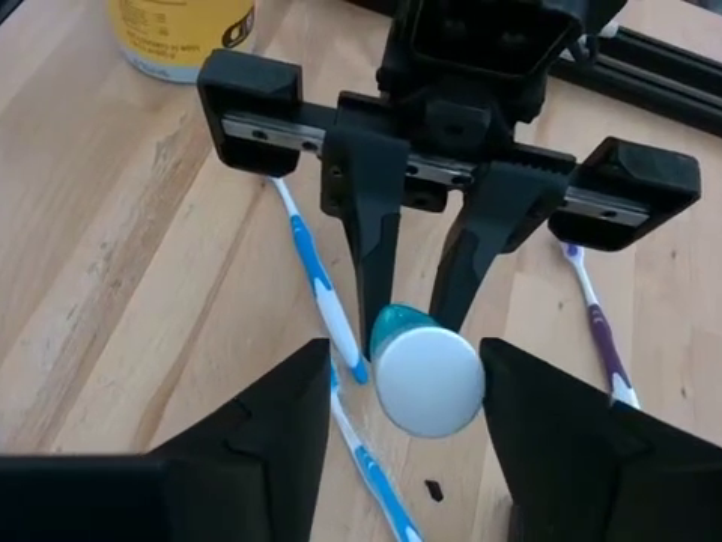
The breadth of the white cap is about 22 mm.
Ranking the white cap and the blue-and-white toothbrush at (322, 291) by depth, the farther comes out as the blue-and-white toothbrush.
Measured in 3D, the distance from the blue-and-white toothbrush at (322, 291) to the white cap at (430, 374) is 213 mm.
